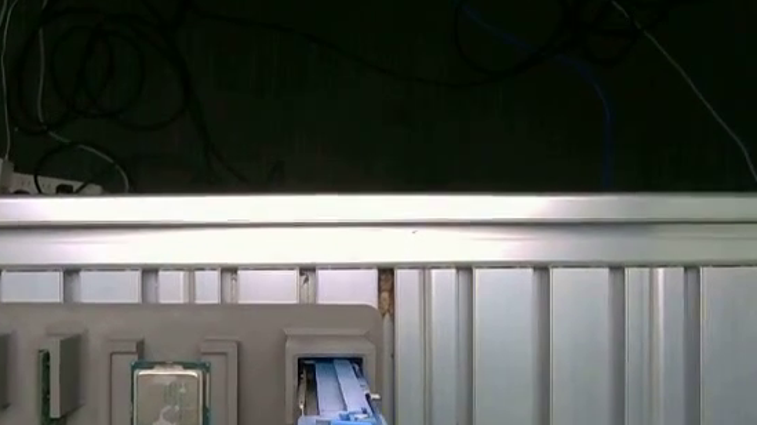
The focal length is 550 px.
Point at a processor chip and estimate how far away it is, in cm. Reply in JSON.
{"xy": [171, 404], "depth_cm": 25.4}
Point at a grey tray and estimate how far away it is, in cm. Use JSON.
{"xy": [262, 327], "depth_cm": 26.7}
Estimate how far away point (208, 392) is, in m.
0.26
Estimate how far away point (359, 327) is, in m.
0.27
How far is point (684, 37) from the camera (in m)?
1.13
